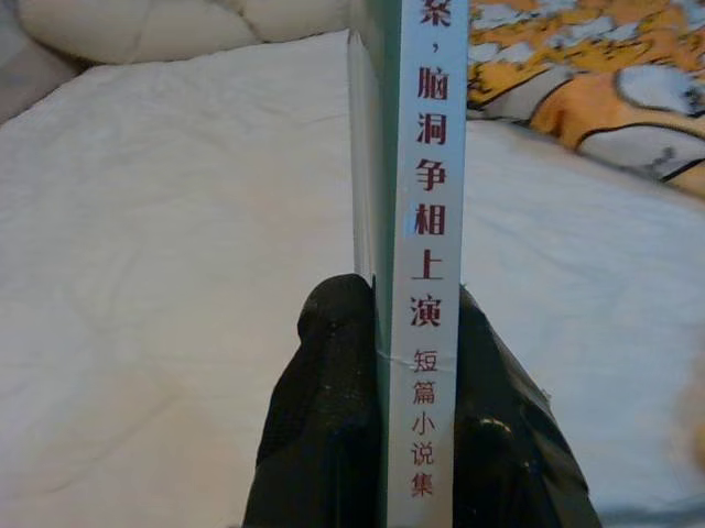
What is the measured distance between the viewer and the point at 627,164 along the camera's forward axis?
0.479 metres

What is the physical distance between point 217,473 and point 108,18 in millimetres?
1117

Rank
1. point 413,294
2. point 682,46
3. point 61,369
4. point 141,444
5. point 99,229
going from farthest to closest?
point 682,46 > point 99,229 > point 61,369 > point 141,444 > point 413,294

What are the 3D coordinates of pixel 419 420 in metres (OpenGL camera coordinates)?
(0.009, -0.021, -0.061)

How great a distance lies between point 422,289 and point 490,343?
16mm

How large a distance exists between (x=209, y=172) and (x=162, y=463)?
40.4cm

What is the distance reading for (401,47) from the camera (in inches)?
2.44

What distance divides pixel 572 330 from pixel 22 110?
107.4 centimetres

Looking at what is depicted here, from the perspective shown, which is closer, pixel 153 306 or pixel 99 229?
pixel 153 306

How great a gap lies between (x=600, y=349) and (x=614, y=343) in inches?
0.44

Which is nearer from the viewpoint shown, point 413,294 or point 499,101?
point 413,294

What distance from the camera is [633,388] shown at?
0.953ft

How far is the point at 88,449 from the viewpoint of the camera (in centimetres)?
30.6

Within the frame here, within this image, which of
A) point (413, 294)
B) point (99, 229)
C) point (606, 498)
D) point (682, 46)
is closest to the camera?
point (413, 294)

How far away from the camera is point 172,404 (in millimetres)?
326

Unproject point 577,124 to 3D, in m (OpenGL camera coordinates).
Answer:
(0.252, 0.159, -0.508)

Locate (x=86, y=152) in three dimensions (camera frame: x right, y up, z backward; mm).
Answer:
(-423, 176, -703)

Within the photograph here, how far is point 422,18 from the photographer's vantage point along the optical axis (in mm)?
62

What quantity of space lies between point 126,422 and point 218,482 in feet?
0.292

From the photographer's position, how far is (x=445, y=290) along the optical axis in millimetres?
62

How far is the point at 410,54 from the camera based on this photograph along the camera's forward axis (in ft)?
0.204

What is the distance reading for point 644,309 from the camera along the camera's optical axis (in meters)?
0.341

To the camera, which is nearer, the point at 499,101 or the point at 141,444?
the point at 141,444
